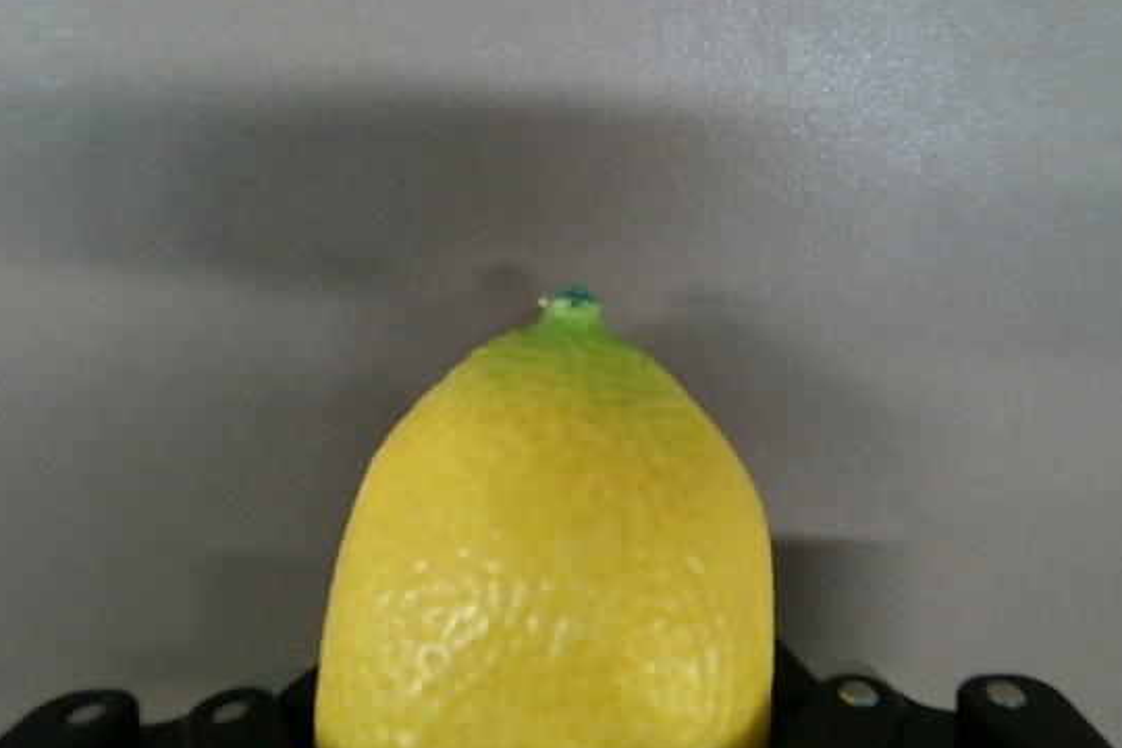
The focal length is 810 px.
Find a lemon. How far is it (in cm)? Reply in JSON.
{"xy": [549, 634], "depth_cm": 8.8}
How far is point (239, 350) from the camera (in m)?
0.147
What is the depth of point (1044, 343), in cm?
14.5
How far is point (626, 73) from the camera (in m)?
0.136
